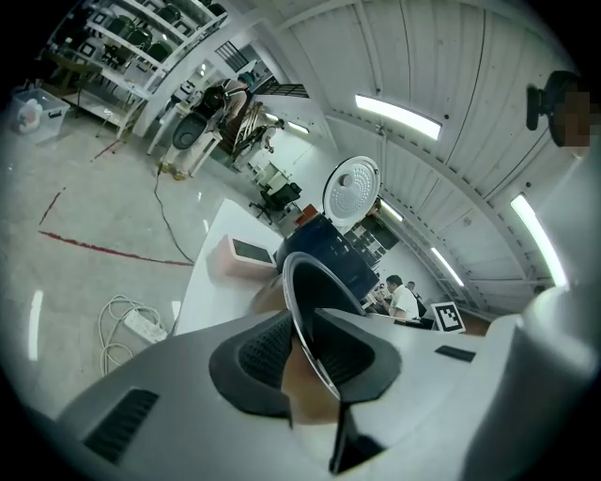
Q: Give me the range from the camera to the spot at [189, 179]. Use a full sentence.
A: The depth at the spot at [189, 179] is 1.65 m.
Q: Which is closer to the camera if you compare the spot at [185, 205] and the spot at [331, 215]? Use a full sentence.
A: Of the spot at [331, 215] and the spot at [185, 205], the one nearer the lens is the spot at [331, 215].
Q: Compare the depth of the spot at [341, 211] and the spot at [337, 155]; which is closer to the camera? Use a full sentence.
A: Looking at the spot at [341, 211] and the spot at [337, 155], the camera sits closer to the spot at [341, 211].
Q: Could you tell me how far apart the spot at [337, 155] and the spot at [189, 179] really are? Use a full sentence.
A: The straight-line distance between the spot at [337, 155] and the spot at [189, 179] is 3.68 m.
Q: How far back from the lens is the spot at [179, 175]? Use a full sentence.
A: The depth at the spot at [179, 175] is 1.42 m.
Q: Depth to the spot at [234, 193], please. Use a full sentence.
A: Along the camera's viewing axis, the spot at [234, 193] is 2.65 m out.
